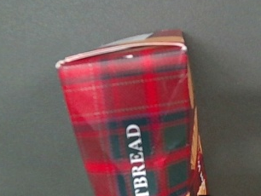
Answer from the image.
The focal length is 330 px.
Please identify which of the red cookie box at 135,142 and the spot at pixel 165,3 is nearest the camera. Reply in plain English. The red cookie box at 135,142, by the look of it.
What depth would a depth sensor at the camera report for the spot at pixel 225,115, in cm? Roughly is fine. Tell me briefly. Looks like 20 centimetres.
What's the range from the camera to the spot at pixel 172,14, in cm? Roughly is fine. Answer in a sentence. The depth is 19 centimetres.
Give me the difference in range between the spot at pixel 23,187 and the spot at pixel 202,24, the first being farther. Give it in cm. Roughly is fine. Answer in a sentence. My estimate is 3 centimetres.
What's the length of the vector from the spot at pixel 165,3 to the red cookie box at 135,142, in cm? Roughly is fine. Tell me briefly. Close to 12 centimetres.
